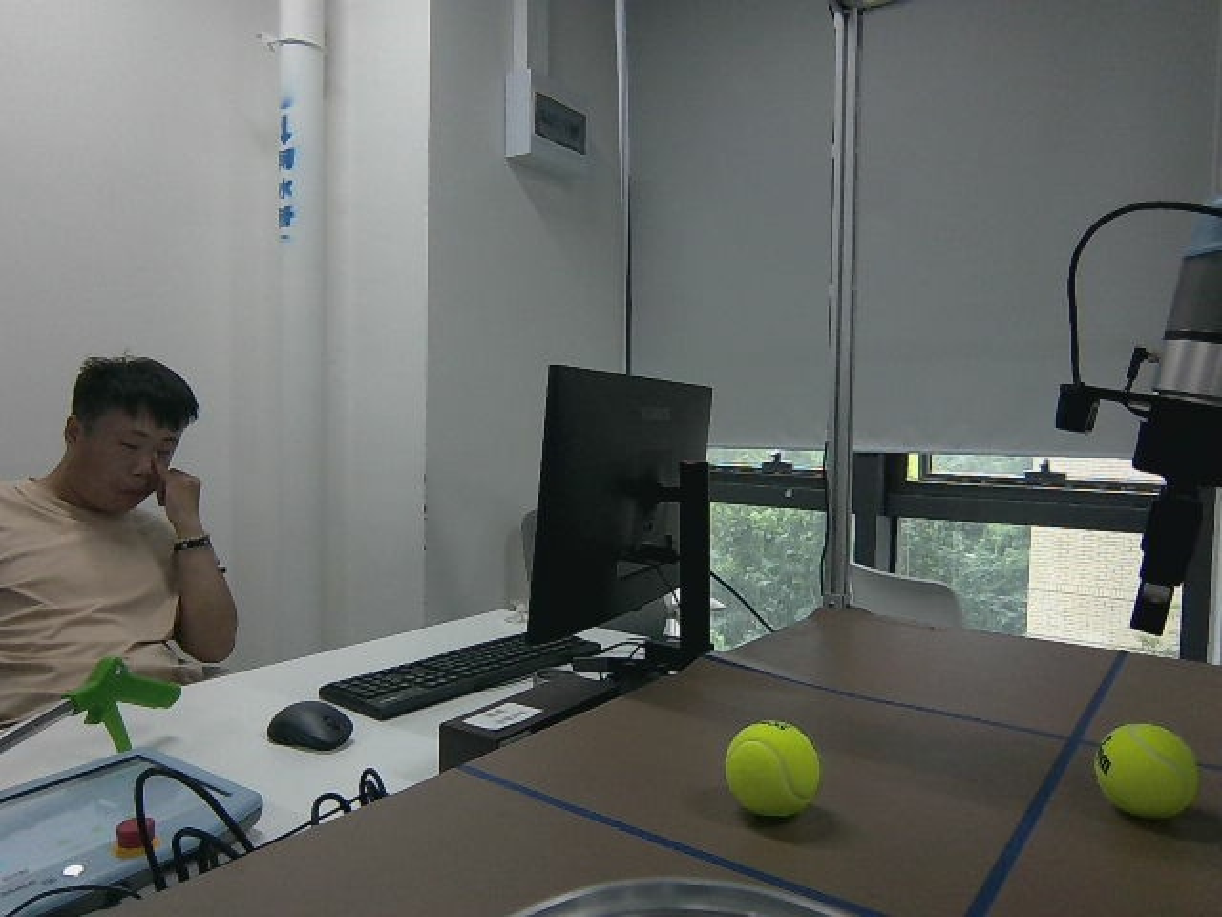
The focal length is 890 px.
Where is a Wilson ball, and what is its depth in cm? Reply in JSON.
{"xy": [774, 772], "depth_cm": 62.9}
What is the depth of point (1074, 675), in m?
1.03
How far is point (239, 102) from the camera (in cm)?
257.8
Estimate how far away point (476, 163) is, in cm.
251.1
